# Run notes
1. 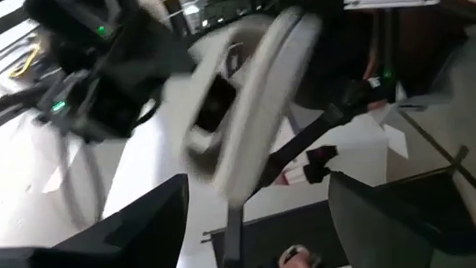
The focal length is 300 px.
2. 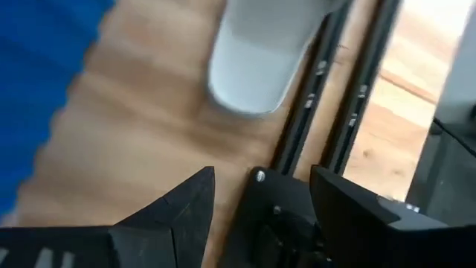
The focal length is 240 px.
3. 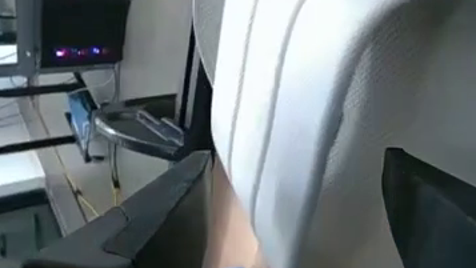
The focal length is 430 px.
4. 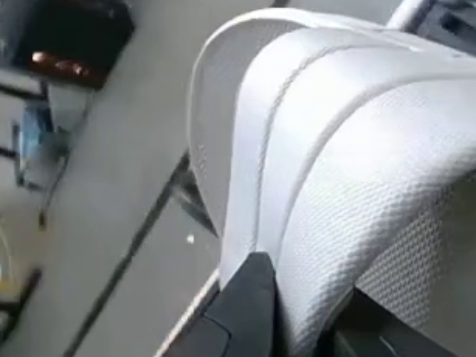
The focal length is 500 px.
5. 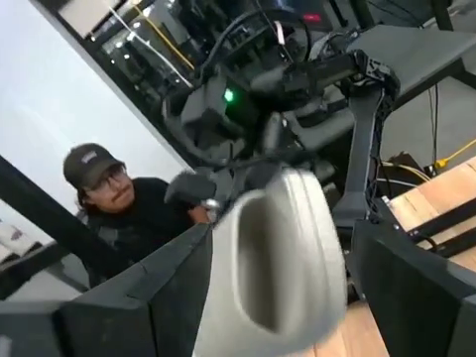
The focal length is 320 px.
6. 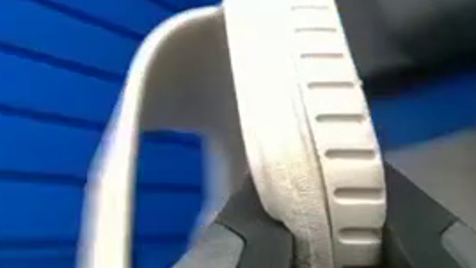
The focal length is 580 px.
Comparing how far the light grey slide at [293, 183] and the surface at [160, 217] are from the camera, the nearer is the light grey slide at [293, 183].
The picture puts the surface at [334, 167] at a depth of 0.08m.
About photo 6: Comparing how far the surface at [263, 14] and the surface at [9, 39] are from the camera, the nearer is the surface at [263, 14].
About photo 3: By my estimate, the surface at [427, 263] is 0.08m from the camera.
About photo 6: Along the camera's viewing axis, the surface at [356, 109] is 0.09m out.
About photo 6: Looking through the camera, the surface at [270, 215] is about 0.08m away.
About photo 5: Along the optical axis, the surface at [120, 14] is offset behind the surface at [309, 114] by 2.33m.
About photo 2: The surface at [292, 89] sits 0.26m from the camera.
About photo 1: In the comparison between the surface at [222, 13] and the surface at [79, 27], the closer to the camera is the surface at [79, 27].
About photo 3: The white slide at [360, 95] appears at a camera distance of 0.10m.
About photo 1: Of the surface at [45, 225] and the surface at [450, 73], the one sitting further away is the surface at [45, 225].
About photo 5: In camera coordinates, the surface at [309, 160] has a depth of 0.30m.
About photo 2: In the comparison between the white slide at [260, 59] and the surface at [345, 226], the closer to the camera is the surface at [345, 226].
